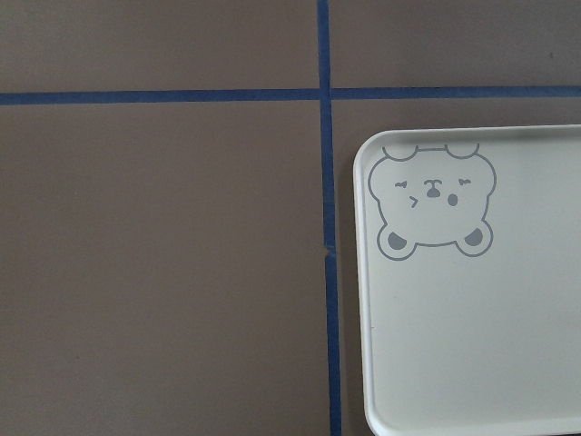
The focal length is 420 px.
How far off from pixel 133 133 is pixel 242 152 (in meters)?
0.093

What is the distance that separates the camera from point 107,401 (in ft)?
1.159

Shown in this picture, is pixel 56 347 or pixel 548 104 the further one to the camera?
pixel 548 104

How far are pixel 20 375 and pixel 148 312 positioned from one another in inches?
4.63

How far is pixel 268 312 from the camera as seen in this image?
36.1cm

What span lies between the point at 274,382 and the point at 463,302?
0.177 m

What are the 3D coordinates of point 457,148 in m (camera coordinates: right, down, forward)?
(0.145, -0.063, 0.369)

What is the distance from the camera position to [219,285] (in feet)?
1.179

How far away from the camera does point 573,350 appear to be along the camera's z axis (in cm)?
37.2

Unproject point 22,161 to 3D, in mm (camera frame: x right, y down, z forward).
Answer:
(-225, -50, 353)

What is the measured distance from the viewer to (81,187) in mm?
355

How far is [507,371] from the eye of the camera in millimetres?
368

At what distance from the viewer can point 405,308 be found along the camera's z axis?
364 millimetres

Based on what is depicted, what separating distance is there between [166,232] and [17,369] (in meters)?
0.167

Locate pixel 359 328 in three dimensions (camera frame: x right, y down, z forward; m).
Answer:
(0.059, 0.093, 0.363)

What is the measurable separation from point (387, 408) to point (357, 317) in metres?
0.081

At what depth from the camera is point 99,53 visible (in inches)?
14.07

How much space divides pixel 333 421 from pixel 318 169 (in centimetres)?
21.6

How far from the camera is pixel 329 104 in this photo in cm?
36.6
